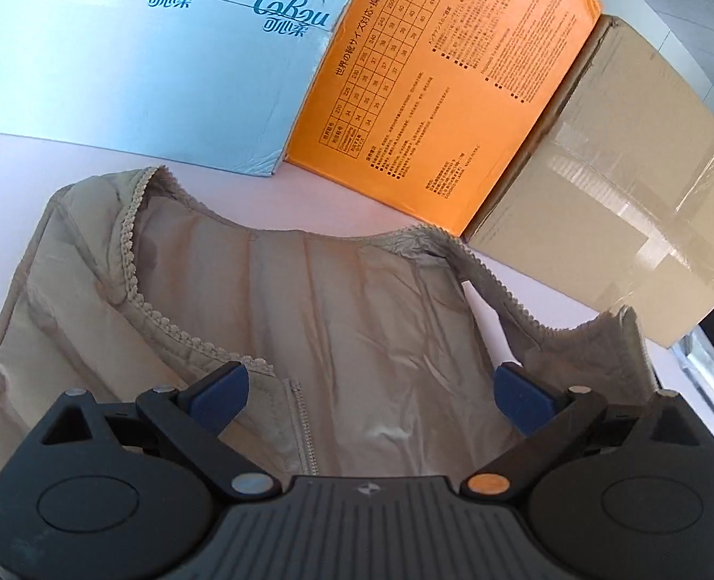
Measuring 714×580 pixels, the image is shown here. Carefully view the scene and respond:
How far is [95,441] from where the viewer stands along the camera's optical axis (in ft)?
0.21

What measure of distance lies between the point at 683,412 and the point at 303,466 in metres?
0.13

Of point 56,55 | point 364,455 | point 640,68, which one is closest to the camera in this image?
point 364,455

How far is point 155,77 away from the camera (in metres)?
0.24

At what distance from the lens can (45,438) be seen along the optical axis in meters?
0.07

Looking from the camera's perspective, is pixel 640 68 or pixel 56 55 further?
pixel 640 68

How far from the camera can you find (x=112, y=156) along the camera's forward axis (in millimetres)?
265

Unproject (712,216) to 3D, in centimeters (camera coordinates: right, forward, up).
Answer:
(42.5, 33.5, 8.1)

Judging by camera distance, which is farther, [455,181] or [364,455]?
[455,181]

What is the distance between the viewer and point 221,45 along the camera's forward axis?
0.24 m

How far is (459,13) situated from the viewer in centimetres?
27.0

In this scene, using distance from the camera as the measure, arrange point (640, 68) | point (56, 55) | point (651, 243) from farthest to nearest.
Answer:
1. point (651, 243)
2. point (640, 68)
3. point (56, 55)

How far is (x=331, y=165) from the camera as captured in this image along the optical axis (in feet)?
1.21

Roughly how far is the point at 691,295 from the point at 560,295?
0.22m

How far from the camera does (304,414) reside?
16.7 centimetres

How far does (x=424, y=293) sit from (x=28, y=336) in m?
0.23

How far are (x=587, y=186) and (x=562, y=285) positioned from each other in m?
0.13

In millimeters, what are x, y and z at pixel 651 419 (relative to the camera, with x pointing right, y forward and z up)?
(69, 73, -32)

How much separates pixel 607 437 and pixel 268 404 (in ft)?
0.42

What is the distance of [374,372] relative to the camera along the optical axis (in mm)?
205

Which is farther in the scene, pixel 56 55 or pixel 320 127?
pixel 320 127

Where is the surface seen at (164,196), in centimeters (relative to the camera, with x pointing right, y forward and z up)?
(-12.7, 23.8, 6.0)

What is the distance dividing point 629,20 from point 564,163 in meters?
4.62
